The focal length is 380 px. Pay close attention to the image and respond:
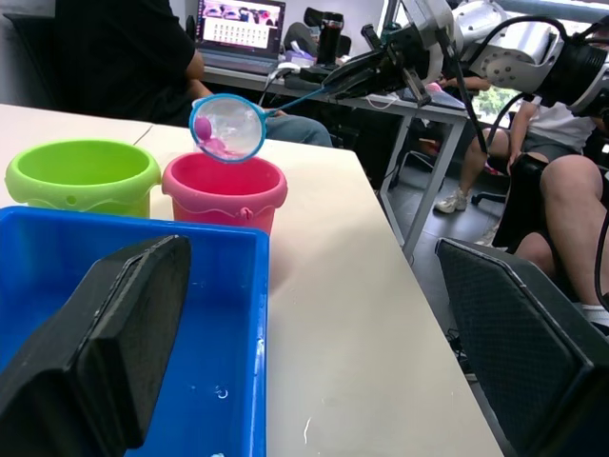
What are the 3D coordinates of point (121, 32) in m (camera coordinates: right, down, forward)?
(-0.429, -0.463, 0.878)

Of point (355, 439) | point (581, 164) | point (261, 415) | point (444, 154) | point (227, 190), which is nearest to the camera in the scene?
point (261, 415)

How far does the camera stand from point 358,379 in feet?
0.943

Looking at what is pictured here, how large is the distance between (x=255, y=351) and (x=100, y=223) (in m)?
0.172

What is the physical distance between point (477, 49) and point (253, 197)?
27.9 cm

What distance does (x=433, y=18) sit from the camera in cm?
33.7

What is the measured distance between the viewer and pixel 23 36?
841 millimetres

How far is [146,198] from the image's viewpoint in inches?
12.98

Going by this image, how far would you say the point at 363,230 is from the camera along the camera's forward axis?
491 mm

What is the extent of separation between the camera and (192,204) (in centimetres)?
30.9

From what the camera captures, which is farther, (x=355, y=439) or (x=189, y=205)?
(x=189, y=205)

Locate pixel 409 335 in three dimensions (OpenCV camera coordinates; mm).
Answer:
(97, 97, 336)

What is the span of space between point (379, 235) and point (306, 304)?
0.175m

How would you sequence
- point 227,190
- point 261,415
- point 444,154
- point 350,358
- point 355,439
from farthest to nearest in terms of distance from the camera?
1. point 444,154
2. point 227,190
3. point 350,358
4. point 355,439
5. point 261,415

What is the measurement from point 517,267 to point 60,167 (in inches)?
15.37

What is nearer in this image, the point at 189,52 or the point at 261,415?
the point at 261,415

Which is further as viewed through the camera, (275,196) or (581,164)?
(581,164)

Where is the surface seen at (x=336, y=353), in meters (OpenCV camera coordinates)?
(0.028, 0.103, 0.307)

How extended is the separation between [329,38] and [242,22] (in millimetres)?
315

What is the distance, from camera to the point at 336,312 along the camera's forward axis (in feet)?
1.150

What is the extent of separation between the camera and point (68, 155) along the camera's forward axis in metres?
0.355

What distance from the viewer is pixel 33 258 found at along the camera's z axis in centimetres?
27.7

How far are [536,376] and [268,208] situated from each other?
0.277 metres
